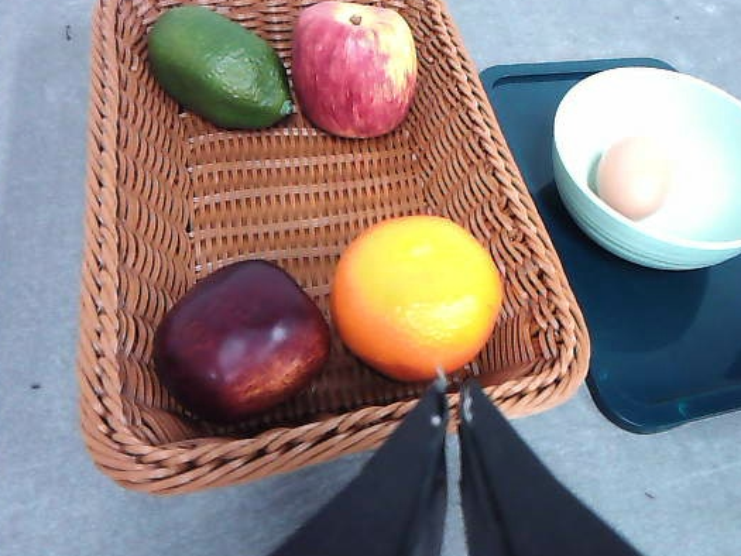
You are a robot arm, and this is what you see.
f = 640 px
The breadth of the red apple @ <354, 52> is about 2.6 inches.
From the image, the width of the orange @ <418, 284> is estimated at 2.8 inches.
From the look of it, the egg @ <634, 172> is 15.2 inches from the camera.
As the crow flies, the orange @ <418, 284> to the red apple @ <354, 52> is 5.6 inches.
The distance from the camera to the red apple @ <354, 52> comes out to 13.2 inches.
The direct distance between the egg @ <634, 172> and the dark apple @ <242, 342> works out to 9.8 inches.
